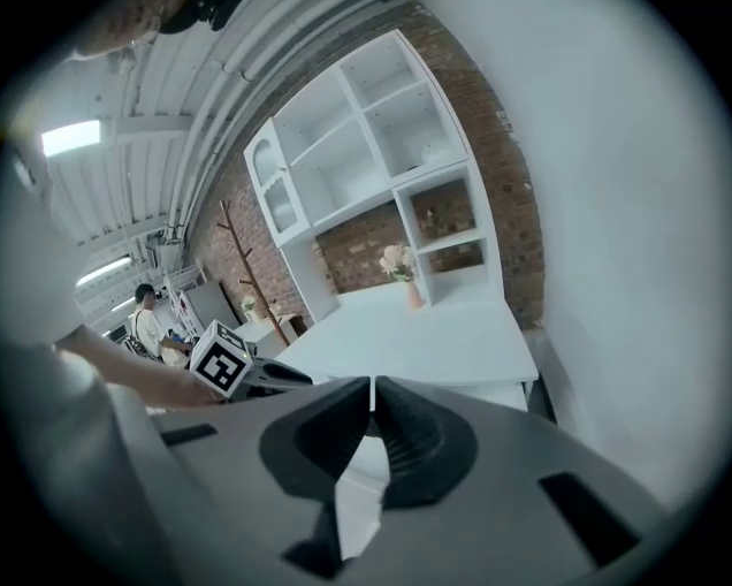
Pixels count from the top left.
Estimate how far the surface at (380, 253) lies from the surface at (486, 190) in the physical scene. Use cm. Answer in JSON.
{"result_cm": 65.7}
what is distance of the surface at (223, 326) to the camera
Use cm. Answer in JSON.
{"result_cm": 23.8}
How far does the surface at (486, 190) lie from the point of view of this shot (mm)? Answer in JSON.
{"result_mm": 650}
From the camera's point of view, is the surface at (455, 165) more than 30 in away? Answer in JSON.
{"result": false}
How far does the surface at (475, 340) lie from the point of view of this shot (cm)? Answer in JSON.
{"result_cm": 44.8}
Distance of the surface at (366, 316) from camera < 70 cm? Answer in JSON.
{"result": false}
